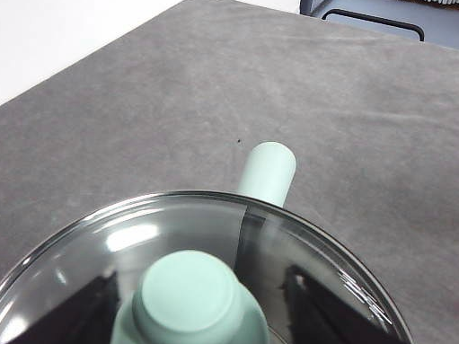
Lateral shift needed to align the end effector with the lid at (253, 235), in mm?

Laterally, the lid at (253, 235) lies away from the gripper tips by 24mm right.

Robot self-check: advance 100mm in gripper direction; still short of the lid at (253, 235)? (Y/N)

N

